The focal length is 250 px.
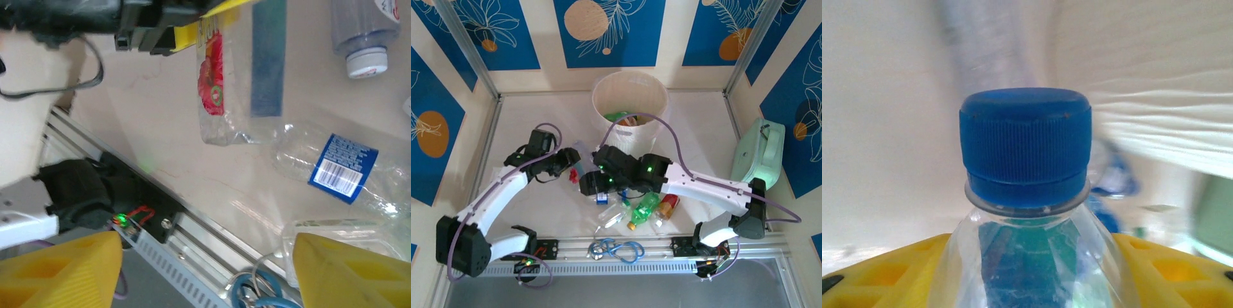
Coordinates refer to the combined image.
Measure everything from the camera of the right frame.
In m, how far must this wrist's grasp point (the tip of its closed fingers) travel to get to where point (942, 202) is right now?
0.140

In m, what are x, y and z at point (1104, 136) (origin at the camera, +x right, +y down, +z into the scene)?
(0.079, -0.018, 0.261)

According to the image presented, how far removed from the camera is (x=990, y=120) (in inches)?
2.60

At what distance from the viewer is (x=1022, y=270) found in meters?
0.074

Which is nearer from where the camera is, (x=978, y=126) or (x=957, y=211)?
(x=978, y=126)

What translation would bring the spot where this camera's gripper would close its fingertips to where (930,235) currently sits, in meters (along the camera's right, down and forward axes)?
(-0.083, 0.034, 0.117)

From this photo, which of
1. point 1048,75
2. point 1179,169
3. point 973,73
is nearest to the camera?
point 973,73

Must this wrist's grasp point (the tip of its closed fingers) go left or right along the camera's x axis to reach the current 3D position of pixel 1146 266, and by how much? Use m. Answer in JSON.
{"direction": "right", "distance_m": 0.030}

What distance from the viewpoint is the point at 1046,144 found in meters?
0.067

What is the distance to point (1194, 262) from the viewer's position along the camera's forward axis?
68mm

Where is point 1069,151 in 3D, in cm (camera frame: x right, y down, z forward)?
(1.2, -0.1, 7.1)

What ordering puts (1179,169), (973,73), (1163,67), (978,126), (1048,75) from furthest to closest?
(1179,169)
(1048,75)
(973,73)
(1163,67)
(978,126)

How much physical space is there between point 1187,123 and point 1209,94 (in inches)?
1.07

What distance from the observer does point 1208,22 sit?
14.2 cm

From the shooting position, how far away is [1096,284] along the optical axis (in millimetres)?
77

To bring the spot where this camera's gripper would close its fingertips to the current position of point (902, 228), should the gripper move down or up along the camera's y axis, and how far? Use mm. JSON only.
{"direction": "down", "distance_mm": 24}

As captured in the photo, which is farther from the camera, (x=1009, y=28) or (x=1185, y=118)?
(x=1009, y=28)

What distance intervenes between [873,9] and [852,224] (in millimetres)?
147

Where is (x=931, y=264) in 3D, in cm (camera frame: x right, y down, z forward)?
(-2.7, 3.1, 7.0)

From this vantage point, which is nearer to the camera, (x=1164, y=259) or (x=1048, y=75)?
(x=1164, y=259)

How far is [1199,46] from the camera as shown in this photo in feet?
0.488

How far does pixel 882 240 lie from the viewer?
18.8cm

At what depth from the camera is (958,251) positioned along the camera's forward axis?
0.082 metres

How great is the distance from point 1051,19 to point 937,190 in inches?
7.72

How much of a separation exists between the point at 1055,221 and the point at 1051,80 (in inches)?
8.23

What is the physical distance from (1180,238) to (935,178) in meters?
0.554

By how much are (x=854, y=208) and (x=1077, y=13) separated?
0.243 m
